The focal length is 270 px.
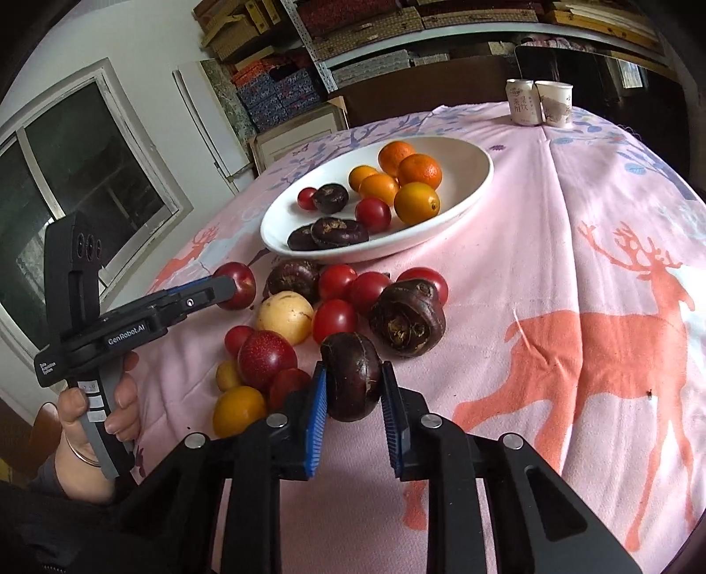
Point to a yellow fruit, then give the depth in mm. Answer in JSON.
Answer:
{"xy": [284, 318], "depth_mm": 177}

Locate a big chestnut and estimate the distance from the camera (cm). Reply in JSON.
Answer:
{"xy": [407, 318], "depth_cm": 13.5}

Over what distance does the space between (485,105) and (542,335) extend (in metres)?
0.66

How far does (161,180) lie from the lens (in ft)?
3.55

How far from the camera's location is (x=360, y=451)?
0.12 metres

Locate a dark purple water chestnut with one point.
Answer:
[353,375]

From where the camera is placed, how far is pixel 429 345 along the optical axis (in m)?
0.14

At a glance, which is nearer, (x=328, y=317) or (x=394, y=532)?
(x=394, y=532)

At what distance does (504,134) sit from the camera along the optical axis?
1.095 feet

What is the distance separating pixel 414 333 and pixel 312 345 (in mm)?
76

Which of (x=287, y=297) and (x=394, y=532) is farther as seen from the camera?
(x=287, y=297)

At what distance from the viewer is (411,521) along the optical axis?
0.08m

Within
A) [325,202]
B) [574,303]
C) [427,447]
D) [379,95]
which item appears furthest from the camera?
[379,95]

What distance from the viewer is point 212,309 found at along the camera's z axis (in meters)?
0.27

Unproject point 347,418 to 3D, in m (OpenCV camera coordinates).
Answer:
(-0.004, 0.053, 0.116)

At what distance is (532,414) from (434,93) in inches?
51.90

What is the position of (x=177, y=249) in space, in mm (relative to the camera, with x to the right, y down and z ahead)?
(-910, -264, 1156)

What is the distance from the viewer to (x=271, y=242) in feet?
0.81

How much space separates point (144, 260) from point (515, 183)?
4.567 ft

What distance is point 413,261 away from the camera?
206 millimetres
